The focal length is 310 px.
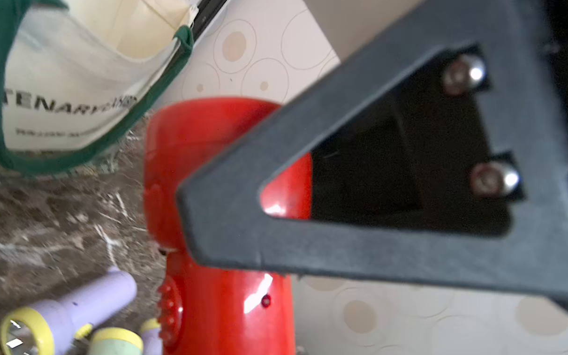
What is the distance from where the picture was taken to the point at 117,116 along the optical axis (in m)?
0.28

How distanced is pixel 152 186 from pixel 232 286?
2.7 centimetres

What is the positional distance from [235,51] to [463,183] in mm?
684

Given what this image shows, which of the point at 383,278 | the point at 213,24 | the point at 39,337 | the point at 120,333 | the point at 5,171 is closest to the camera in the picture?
the point at 383,278

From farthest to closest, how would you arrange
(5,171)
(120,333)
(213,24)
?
1. (213,24)
2. (5,171)
3. (120,333)

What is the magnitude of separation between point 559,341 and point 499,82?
0.63m

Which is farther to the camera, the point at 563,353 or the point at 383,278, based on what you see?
the point at 563,353

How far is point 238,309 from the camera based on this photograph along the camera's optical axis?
0.07 m

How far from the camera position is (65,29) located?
0.509ft

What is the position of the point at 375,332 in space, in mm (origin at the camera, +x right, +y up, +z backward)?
(161, -268, -605)

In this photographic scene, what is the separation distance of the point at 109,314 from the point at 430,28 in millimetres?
307

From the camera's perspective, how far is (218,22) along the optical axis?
70.8 cm

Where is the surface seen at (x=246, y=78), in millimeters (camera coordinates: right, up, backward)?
(-86, 194, -686)

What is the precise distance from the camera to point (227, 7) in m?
0.70

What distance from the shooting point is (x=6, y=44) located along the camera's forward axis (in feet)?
0.45

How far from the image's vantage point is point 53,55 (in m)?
0.16

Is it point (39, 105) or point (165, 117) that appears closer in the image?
point (165, 117)

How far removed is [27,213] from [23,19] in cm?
22.0

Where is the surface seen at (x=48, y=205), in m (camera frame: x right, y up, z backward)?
(-0.260, -0.028, -0.302)

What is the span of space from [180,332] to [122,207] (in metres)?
0.39

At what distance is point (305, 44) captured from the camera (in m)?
0.65

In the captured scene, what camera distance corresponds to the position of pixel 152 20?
0.34 meters
